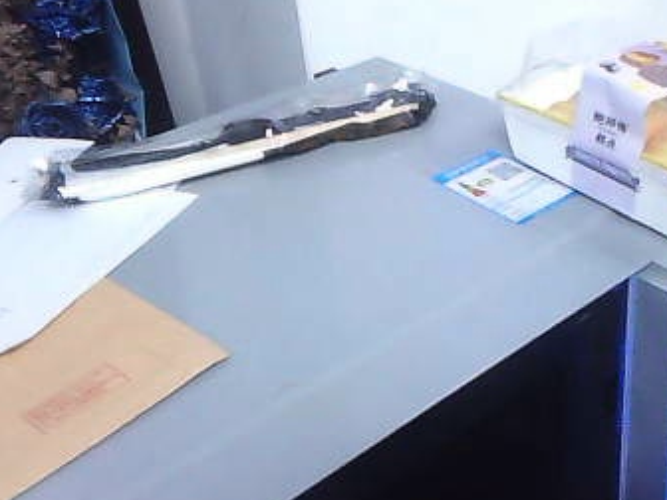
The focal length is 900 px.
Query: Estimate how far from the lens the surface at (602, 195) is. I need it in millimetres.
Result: Looking through the camera, the surface at (602, 195) is about 416 mm away.
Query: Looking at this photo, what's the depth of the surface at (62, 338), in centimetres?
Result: The distance from the camera to the surface at (62, 338) is 38.0 cm.
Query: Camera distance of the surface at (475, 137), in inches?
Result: Seen from the camera, the surface at (475, 137) lies at a depth of 19.4 in.
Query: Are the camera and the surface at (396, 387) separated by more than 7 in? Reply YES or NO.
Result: YES
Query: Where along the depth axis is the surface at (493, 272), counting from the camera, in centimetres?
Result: Relative to the camera, the surface at (493, 272) sits at a depth of 38.7 cm.
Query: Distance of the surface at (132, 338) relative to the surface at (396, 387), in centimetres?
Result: The 3D distance between the surface at (396, 387) and the surface at (132, 338) comes to 11.2 cm.
